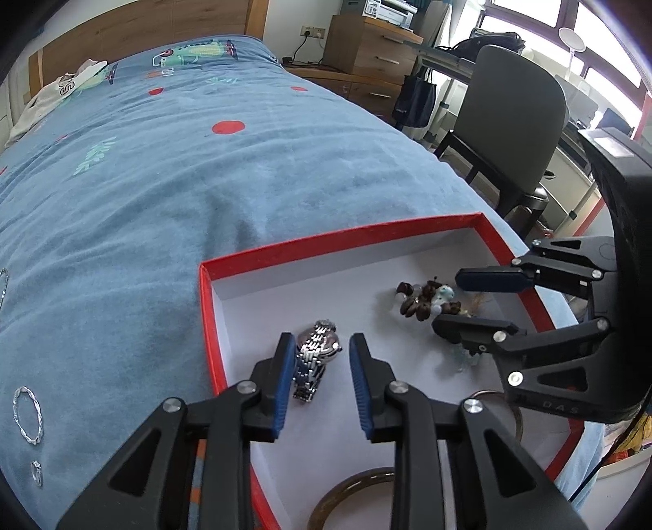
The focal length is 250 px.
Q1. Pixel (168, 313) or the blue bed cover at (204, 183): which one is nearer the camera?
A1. Pixel (168, 313).

